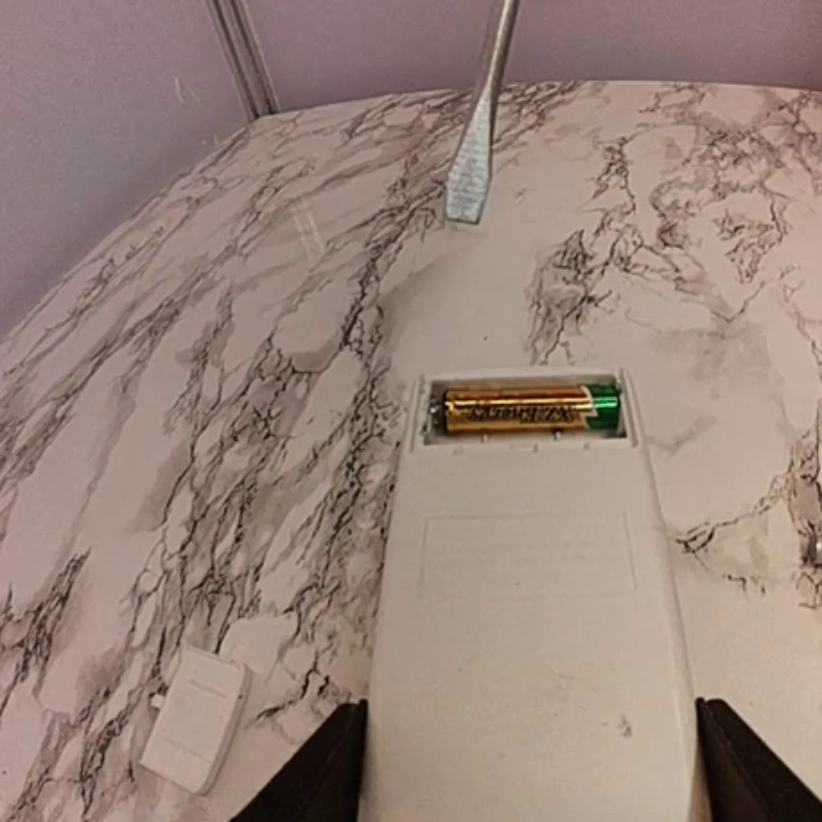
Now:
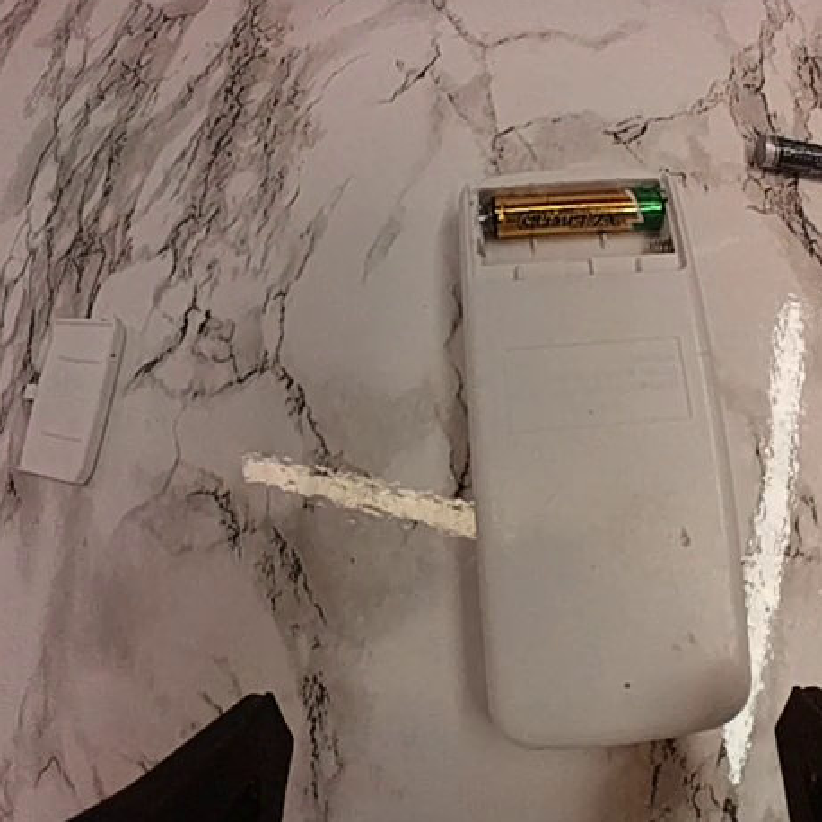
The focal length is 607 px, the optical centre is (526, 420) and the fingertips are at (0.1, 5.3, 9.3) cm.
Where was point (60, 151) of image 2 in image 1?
[195, 481]
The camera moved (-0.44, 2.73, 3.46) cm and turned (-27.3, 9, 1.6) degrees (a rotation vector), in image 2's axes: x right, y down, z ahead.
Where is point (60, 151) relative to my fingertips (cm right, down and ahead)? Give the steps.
Match in image 1: (195, 481)
Lens distortion: too large to triangulate
Estimated depth ≈ 17.2 cm
Right of the camera ≈ -18.2 cm
Down from the camera ≈ -10.5 cm
From the fingertips = (right, down, depth) − fingertips = (-18.2, -10.5, 17.2) − (0.1, 5.3, 9.3) = (-18.3, -15.8, 7.9) cm
Between the fingers? no
